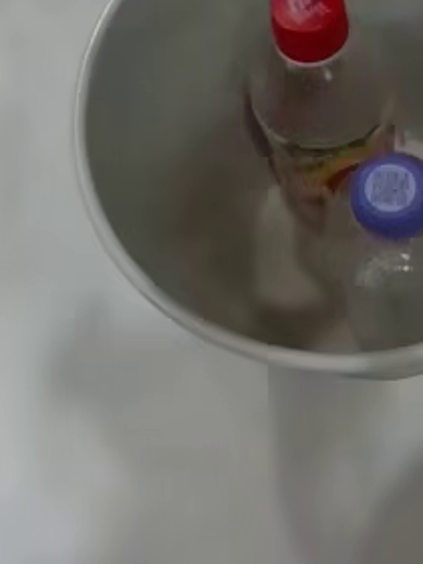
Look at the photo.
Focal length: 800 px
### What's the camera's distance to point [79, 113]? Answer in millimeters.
Roughly 306 millimeters.

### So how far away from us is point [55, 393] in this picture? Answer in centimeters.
Point [55, 393] sits about 52.4 centimeters away.

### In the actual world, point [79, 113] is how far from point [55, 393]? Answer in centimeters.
26.4 centimeters

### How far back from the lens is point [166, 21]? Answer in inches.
13.3 inches or so.

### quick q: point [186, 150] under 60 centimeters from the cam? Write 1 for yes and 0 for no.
1

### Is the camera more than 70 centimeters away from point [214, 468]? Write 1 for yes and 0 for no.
0

